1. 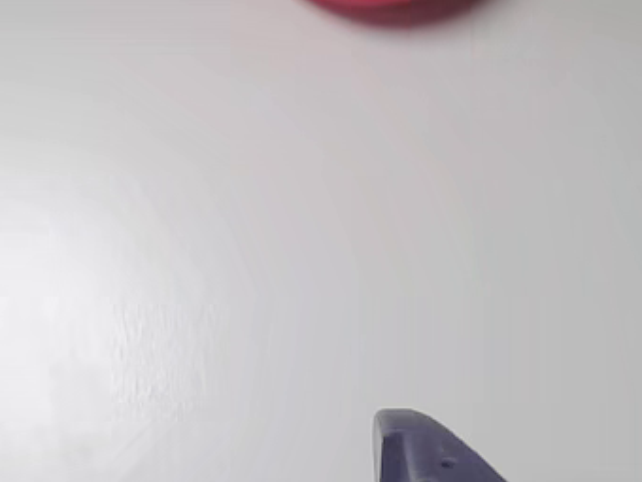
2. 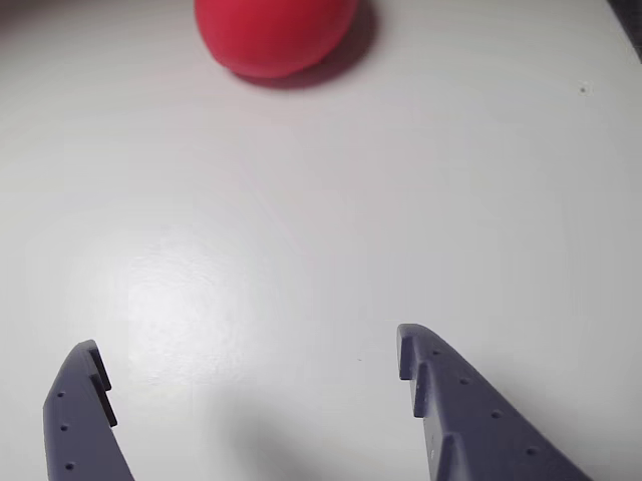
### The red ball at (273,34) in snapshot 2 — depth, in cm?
~18.5 centimetres.

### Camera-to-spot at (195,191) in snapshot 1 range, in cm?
~25.2 centimetres.

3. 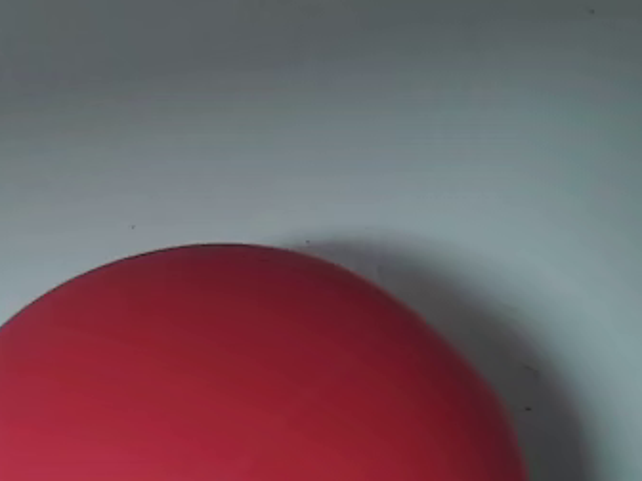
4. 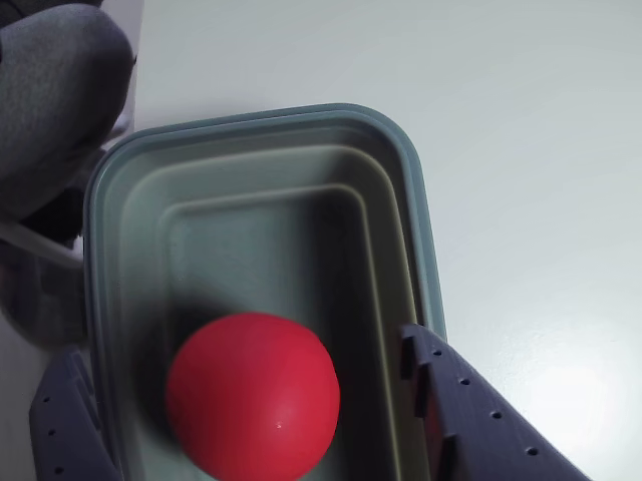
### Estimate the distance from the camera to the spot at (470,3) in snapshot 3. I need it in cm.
~16.1 centimetres.

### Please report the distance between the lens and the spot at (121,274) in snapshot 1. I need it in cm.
~24.4 centimetres.

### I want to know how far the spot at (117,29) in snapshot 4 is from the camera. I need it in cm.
~48.5 centimetres.

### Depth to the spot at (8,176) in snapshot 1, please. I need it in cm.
~25.2 centimetres.

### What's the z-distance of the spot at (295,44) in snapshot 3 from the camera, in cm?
~15.8 centimetres.

